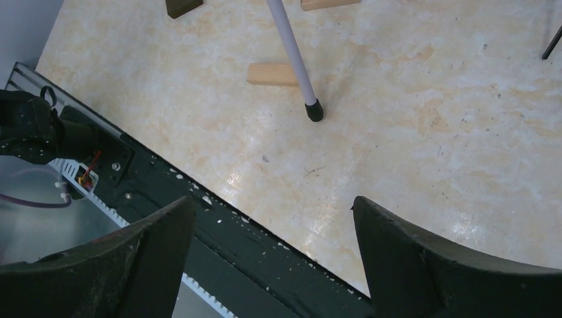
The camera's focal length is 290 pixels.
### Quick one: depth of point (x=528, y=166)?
About 283 mm

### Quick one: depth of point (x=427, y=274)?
About 75 mm

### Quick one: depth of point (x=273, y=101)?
About 389 mm

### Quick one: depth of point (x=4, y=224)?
About 574 mm

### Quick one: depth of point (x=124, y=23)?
About 506 mm

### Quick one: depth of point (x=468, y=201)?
About 298 mm

